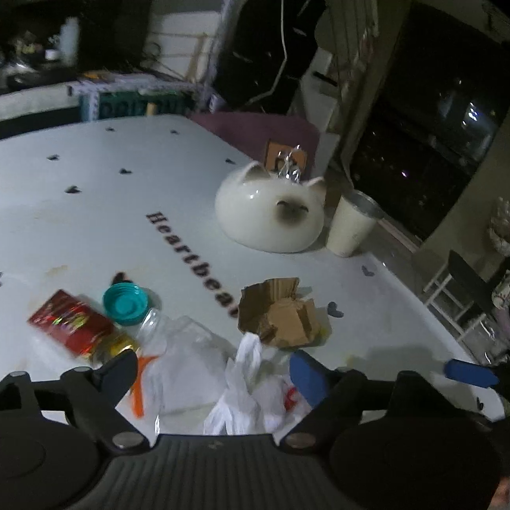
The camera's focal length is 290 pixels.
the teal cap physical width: 1.9 in.
